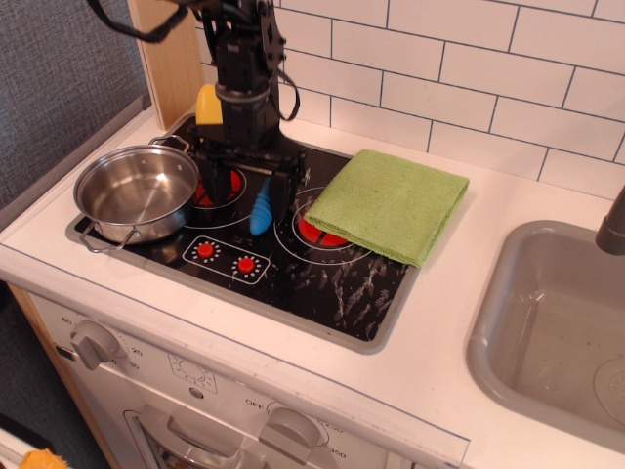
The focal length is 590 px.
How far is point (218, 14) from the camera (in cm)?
37.2
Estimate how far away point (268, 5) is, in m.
0.387
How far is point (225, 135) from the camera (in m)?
0.451
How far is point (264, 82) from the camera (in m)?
0.432
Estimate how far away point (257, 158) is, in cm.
47.0
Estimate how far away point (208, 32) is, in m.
0.402
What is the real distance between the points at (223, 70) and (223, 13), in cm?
5.6
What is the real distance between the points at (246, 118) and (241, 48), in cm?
5.4
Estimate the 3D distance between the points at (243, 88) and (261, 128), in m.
0.041
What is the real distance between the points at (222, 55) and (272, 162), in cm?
9.5
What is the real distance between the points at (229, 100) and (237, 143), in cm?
4.2
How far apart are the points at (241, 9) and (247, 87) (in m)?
0.067
